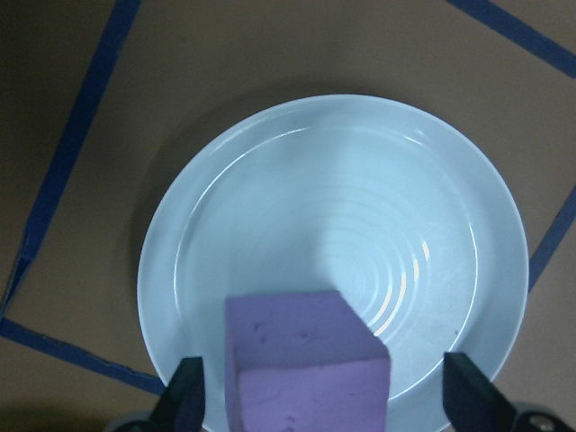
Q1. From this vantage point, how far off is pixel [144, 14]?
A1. 18.5 cm.

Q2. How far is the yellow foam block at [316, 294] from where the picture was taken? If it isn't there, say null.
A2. null

